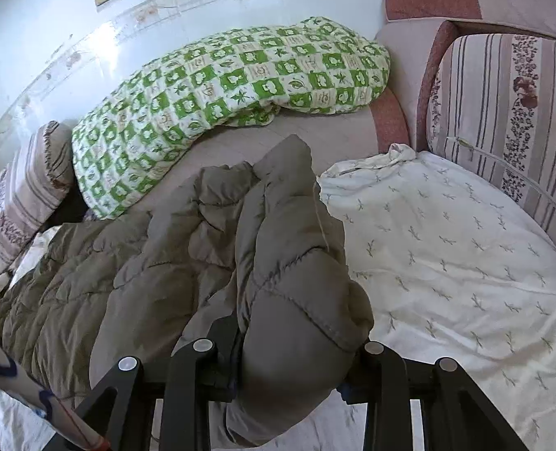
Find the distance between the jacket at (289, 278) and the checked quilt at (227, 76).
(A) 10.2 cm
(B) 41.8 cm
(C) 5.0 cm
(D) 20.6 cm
(B) 41.8 cm
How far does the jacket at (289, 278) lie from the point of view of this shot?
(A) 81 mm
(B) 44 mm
(A) 81 mm
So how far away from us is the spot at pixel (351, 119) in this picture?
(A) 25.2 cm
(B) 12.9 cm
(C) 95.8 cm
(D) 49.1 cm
(D) 49.1 cm
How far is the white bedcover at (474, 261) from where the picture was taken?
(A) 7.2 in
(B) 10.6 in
(B) 10.6 in
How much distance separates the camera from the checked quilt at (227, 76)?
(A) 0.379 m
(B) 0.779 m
(A) 0.379 m
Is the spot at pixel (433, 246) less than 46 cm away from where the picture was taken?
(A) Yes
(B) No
(A) Yes
